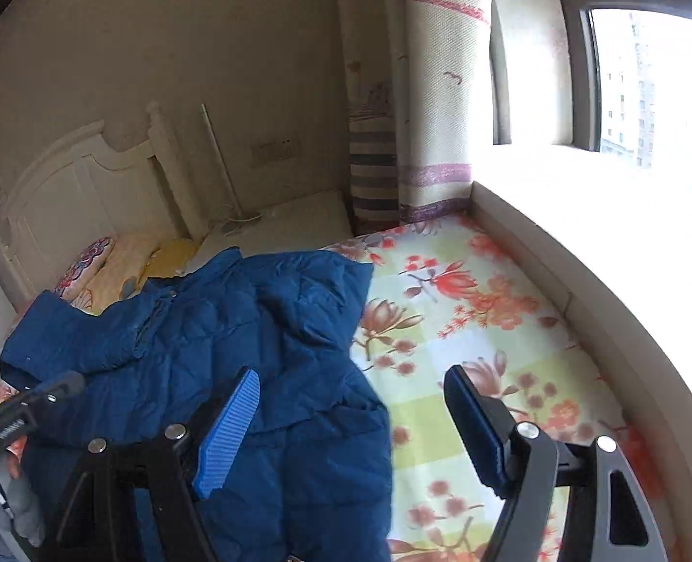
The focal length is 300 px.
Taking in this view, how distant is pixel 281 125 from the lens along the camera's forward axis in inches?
36.15

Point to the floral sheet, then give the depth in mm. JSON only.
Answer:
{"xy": [475, 325], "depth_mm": 263}

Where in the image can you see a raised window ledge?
(596, 247)

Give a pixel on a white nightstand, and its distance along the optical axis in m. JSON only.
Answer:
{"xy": [280, 223], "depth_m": 0.910}

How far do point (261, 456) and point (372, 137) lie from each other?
706 millimetres

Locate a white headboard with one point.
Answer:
(76, 194)

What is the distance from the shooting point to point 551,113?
19.38 inches

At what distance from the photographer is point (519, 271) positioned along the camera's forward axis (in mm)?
303

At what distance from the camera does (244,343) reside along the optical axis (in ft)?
0.87

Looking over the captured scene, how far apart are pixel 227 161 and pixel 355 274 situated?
2.875 ft

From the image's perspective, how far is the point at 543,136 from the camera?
1.731ft

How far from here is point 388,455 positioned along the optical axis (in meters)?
0.17

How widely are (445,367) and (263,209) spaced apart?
967mm

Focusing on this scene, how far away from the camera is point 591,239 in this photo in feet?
0.73

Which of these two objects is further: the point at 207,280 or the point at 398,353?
the point at 207,280

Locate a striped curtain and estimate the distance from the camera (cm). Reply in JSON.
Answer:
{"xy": [431, 121], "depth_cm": 31.3}

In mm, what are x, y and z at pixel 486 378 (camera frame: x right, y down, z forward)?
(114, 78, 216)

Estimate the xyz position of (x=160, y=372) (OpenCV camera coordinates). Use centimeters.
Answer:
(-18.8, 9.0, 25.1)

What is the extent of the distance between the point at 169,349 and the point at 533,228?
406 millimetres

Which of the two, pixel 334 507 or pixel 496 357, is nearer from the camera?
pixel 334 507

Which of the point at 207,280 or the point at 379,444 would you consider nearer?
the point at 379,444

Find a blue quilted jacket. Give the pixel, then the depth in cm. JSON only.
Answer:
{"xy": [236, 325], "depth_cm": 28.6}

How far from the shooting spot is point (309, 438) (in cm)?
18.4
